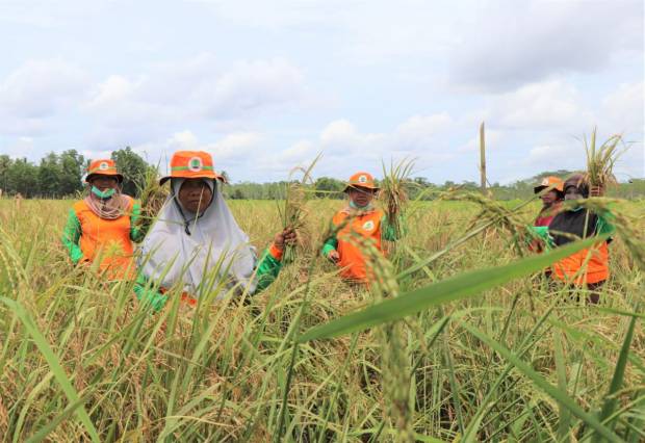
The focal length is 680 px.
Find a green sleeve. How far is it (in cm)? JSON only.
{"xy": [72, 237], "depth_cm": 401.2}
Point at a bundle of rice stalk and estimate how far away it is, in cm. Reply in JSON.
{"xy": [297, 205], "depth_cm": 249.6}
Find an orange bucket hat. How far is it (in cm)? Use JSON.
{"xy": [191, 166], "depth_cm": 304.4}
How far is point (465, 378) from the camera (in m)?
2.290
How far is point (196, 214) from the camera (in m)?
3.049
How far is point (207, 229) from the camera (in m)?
3.089
